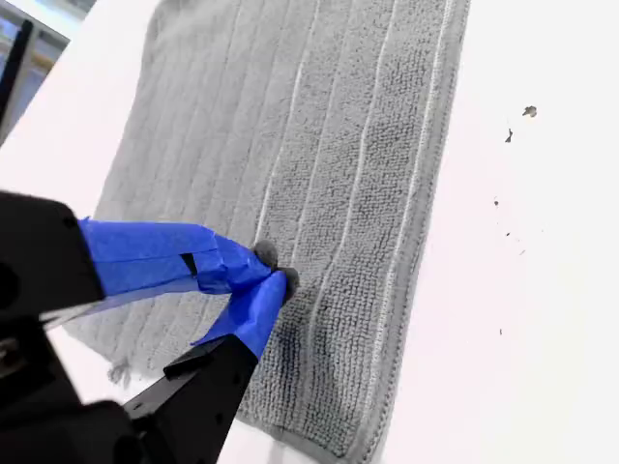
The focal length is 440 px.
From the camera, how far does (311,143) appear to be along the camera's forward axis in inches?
6.36

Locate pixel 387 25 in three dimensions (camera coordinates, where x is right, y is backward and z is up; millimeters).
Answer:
(26, -154, 72)

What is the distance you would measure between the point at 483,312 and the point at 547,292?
0.016m

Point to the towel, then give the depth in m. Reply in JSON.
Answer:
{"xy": [318, 146], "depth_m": 0.159}

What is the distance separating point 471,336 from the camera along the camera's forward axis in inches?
4.49

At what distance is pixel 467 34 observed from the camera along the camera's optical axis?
138mm

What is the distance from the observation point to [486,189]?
0.122 metres

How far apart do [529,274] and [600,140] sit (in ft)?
0.122

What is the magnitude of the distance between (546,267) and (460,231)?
0.079 ft

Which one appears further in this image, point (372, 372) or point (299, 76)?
point (299, 76)

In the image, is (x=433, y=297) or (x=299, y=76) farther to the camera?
(x=299, y=76)

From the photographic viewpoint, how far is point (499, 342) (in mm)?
109

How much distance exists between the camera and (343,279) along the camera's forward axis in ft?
0.445

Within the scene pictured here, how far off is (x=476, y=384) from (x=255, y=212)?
9.9 centimetres

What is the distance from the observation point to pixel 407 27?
0.149 m

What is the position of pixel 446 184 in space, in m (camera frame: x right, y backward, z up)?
(0.039, -0.129, 0.014)

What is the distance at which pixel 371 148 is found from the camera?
0.472ft
